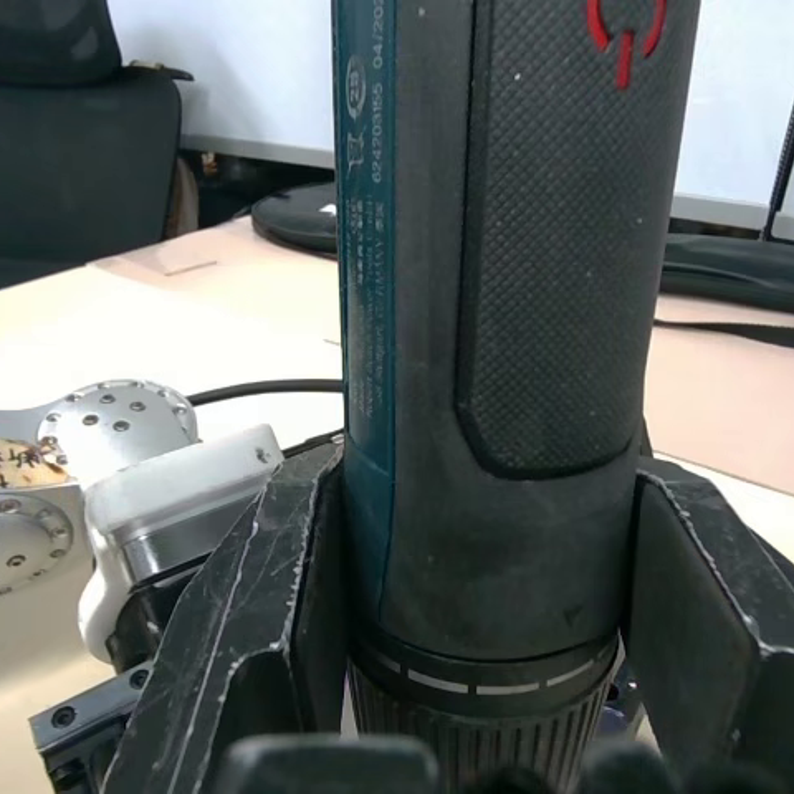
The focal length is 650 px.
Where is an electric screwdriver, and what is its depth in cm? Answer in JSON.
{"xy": [511, 131], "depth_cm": 5.9}
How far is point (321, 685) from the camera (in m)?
0.065
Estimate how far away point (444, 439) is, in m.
0.067
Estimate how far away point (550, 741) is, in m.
0.083
